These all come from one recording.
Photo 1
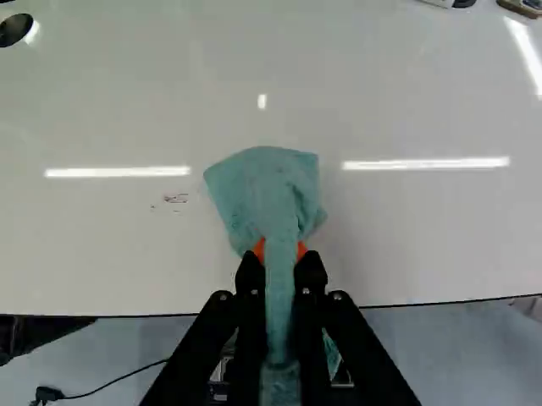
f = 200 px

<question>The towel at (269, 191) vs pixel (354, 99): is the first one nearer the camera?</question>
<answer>Yes.</answer>
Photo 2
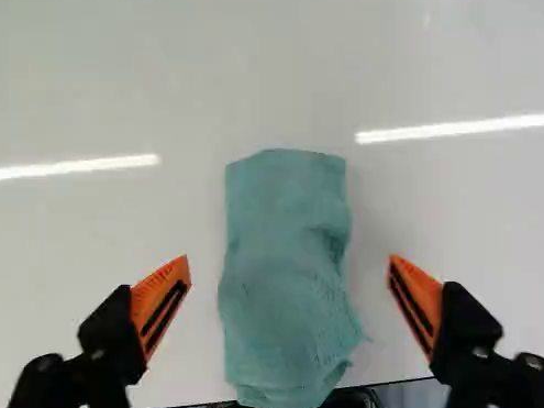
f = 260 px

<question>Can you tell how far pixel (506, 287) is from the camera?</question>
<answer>10.2 in.</answer>
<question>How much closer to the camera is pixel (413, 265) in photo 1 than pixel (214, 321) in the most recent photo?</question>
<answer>1.9 in.</answer>
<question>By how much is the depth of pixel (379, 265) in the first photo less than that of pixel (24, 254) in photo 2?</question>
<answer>3.0 in.</answer>
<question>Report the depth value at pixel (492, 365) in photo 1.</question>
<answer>33.4 in.</answer>
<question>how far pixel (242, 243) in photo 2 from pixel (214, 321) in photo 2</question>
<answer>3.7 in.</answer>
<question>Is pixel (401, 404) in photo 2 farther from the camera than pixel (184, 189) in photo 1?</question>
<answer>Yes.</answer>
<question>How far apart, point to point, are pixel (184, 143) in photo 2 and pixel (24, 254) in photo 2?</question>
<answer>8.8 in.</answer>
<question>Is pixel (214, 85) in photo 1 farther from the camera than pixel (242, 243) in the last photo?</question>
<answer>Yes.</answer>
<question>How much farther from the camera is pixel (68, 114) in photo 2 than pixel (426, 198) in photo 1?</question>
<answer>3.6 in.</answer>
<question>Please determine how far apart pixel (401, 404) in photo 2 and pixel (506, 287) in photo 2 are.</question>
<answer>34.9 in.</answer>
